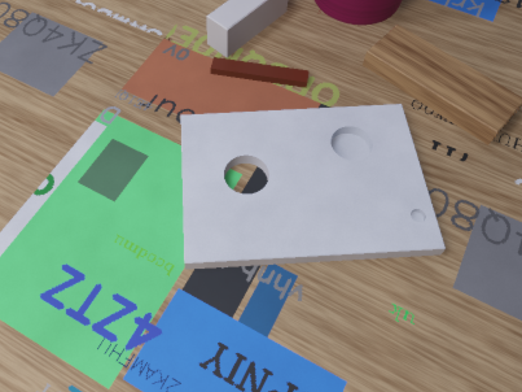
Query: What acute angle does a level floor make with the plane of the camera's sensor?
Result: 29 degrees
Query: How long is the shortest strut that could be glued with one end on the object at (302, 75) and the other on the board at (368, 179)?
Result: 1 in
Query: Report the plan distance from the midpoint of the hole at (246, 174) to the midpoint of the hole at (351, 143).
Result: 3 in
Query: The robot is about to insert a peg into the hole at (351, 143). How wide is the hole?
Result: 1 in
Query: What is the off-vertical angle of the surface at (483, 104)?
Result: 90 degrees
